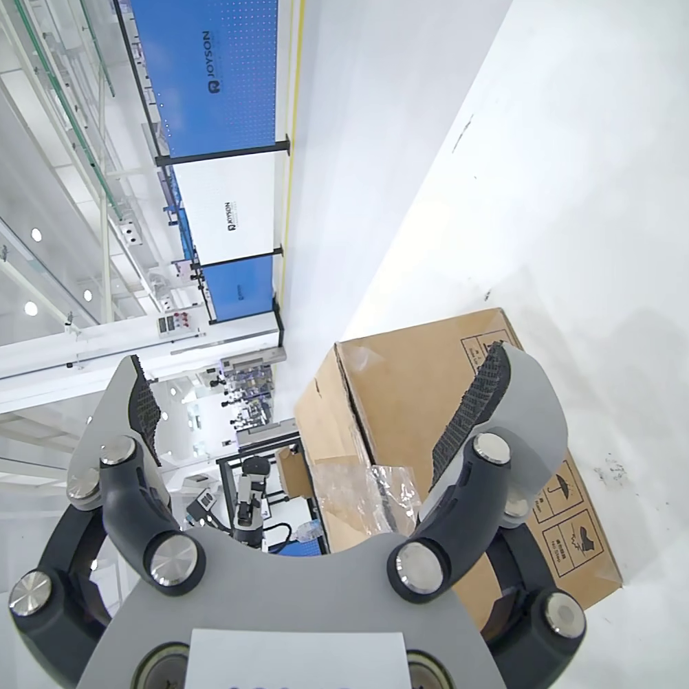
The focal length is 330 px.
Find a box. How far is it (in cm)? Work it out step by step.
Pixel: (292, 468)
Edge pixels: (287, 447), (298, 495)
Size in pixels = √((298 − 287)² + (495 − 447)²) = 49 px
Physical size ≈ 21.8 cm
Distance = focal length × physical size / size in pixels = 330 × 21.8 / 49 = 146.8 cm
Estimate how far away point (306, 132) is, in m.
2.468
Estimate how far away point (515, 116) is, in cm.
22.7
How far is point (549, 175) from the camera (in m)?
0.215
